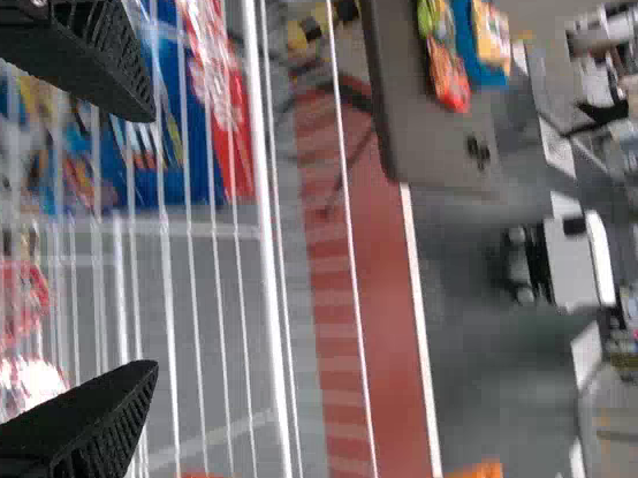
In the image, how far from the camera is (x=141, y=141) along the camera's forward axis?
39.7 cm

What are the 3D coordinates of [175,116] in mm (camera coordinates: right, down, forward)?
(-126, -108, 405)

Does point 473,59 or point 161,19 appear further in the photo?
point 473,59

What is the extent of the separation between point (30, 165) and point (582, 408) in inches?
209.34

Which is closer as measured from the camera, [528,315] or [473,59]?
[473,59]

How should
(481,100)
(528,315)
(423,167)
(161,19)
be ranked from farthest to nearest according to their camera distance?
(528,315)
(481,100)
(423,167)
(161,19)

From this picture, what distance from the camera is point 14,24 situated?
9.6 centimetres

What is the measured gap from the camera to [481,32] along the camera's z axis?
125.7 centimetres

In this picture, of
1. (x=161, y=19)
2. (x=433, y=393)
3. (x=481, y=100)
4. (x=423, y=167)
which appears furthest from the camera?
(x=433, y=393)

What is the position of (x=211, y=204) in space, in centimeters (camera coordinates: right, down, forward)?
(-9.7, -3.2, 41.7)

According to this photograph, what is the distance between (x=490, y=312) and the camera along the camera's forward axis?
3270 millimetres

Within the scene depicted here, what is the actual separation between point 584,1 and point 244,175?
5.670 feet

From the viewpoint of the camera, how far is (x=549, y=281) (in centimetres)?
361.1

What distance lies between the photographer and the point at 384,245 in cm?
244.3

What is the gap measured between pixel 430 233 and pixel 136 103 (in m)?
2.75

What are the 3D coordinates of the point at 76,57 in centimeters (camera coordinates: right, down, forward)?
(-5.8, -4.4, 11.0)

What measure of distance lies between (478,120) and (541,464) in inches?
131.50

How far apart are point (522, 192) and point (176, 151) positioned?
167.58 inches

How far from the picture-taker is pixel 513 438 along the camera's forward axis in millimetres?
3252

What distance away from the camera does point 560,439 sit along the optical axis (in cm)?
391.5

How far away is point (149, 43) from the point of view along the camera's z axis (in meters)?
0.39

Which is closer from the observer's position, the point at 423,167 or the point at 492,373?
the point at 423,167

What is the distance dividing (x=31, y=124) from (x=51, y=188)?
0.194 ft
